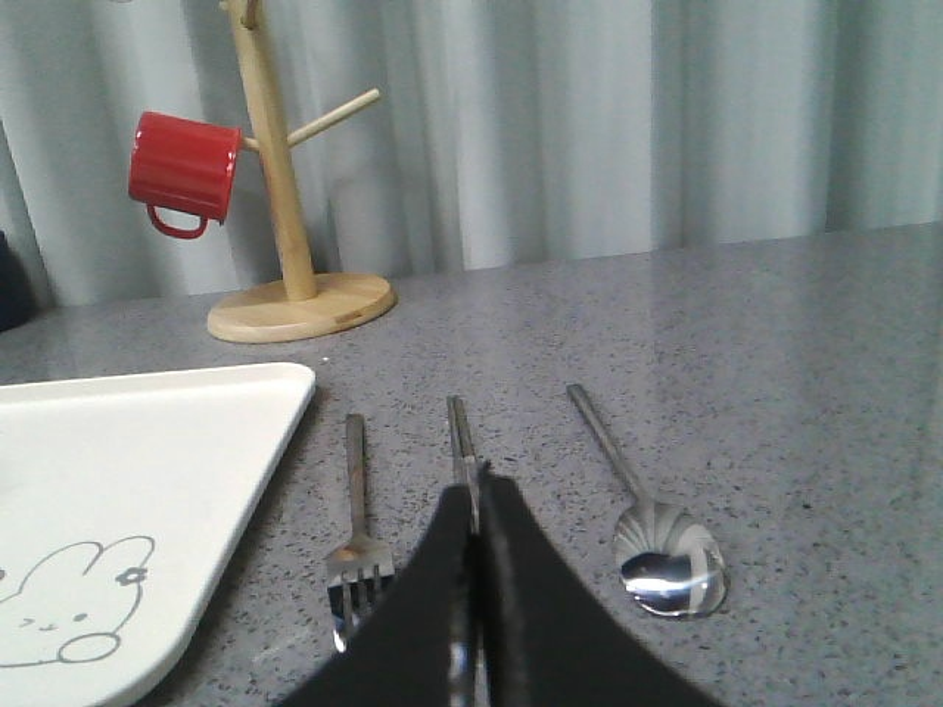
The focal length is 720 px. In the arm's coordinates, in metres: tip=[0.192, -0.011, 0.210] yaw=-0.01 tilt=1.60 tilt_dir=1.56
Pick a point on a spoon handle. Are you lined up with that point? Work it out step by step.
Spoon handle: pixel (575, 389)
Going straight down, the gripper lands: below the image
Offset right in the image ≈ 0.042 m
Offset up in the image ≈ 0.270 m
Image right, in the arm's axes = (cos(yaw), sin(yaw)) = (cos(-0.01), sin(-0.01)) = (1.000, -0.010)
Image up, in the arm's axes = (-sin(yaw), cos(yaw)) = (0.010, 1.000)
Move = offset right × image right + offset up × image up = 0.042 × (1.000, -0.010) + 0.270 × (0.010, 1.000) = (0.045, 0.270) m
Target = tip + move = (0.192, -0.011) + (0.045, 0.270) = (0.237, 0.259) m
Distance to move = √(0.045² + 0.270²) = 0.274 m
Lined up (within 0.02 m)? 0.274 ≥ 0.02, so no
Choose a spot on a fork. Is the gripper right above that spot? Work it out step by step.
Fork: pixel (361, 570)
Going straight down, the gripper lands: below the image
Offset right in the image ≈ -0.052 m
Offset up in the image ≈ 0.112 m
Image right, in the arm's axes = (cos(yaw), sin(yaw)) = (cos(-0.01), sin(-0.01)) = (1.000, -0.010)
Image up, in the arm's axes = (-sin(yaw), cos(yaw)) = (0.010, 1.000)
Move = offset right × image right + offset up × image up = -0.052 × (1.000, -0.010) + 0.112 × (0.010, 1.000) = (-0.051, 0.113) m
Target = tip + move = (0.192, -0.011) + (-0.051, 0.113) = (0.141, 0.102) m
Distance to move = √((-0.051)² + 0.113²) = 0.124 m
Lined up (within 0.02 m)? 0.124 ≥ 0.02, so no
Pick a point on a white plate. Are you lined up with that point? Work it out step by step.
White plate: pixel (136, 475)
Going straight down, the gripper lands: below the image
Offset right in the image ≈ -0.181 m
Offset up in the image ≈ 0.217 m
Image right, in the arm's axes = (cos(yaw), sin(yaw)) = (cos(-0.01), sin(-0.01)) = (1.000, -0.010)
Image up, in the arm's axes = (-sin(yaw), cos(yaw)) = (0.010, 1.000)
Move = offset right × image right + offset up × image up = -0.181 × (1.000, -0.010) + 0.217 × (0.010, 1.000) = (-0.179, 0.219) m
Target = tip + move = (0.192, -0.011) + (-0.179, 0.219) = (0.013, 0.208) m
Distance to move = √((-0.179)² + 0.219²) = 0.283 m
Lined up (within 0.02 m)? 0.283 ≥ 0.02, so no
